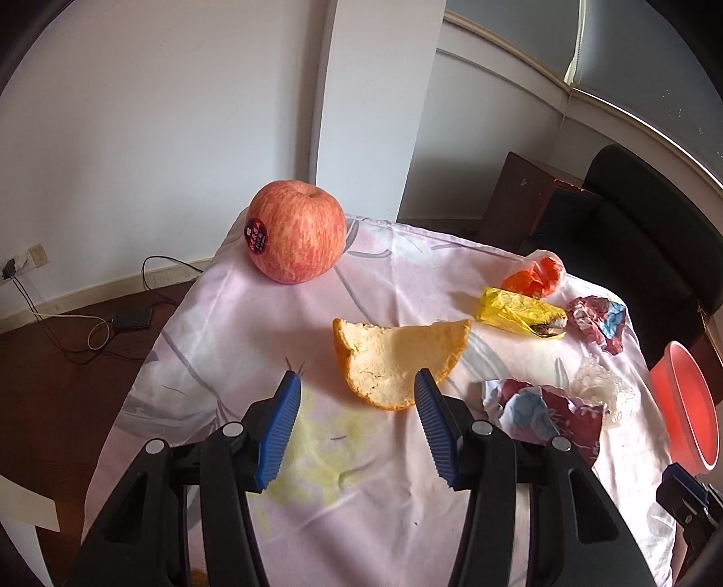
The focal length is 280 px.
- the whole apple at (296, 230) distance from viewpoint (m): 0.181
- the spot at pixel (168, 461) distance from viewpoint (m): 0.058
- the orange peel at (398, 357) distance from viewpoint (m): 0.180
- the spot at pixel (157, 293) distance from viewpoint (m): 0.783
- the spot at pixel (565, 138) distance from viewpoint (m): 0.974
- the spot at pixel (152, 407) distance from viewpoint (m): 0.125
